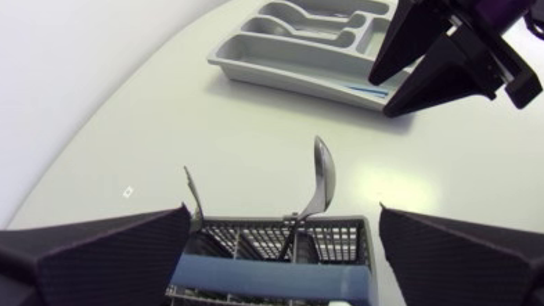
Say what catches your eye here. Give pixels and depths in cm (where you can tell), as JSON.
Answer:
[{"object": "fork", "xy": [193, 191]}, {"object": "spoon", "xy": [324, 172], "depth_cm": 19.7}]

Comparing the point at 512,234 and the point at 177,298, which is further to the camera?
the point at 177,298

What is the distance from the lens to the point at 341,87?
16.94 inches

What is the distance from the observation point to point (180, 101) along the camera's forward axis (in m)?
0.57

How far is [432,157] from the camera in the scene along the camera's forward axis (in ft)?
1.25

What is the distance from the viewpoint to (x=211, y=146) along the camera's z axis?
485mm

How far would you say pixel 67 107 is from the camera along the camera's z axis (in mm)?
580

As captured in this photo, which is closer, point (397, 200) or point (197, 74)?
point (397, 200)

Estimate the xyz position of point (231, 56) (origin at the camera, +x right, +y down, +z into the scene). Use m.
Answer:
(-0.077, -0.184, 0.575)

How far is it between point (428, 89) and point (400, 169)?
0.21 meters

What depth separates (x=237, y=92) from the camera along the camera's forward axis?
0.55m

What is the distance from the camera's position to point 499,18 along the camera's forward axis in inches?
5.75

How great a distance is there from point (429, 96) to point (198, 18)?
2.577 ft

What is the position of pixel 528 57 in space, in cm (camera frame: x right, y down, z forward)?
(49.4, -17.7, 43.6)

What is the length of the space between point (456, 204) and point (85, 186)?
589 millimetres

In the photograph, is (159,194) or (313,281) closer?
(313,281)

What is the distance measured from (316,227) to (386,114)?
10.8cm

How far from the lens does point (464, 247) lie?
5.9 centimetres
